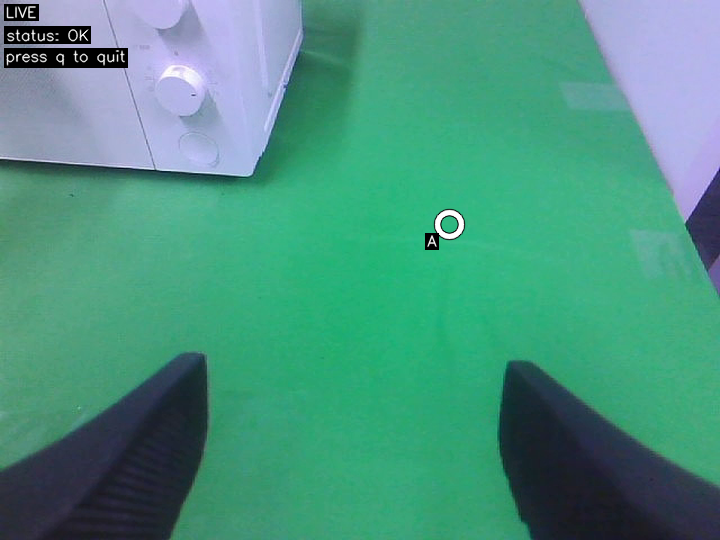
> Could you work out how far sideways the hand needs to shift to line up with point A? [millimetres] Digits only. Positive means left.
-89
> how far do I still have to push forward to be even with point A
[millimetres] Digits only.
386
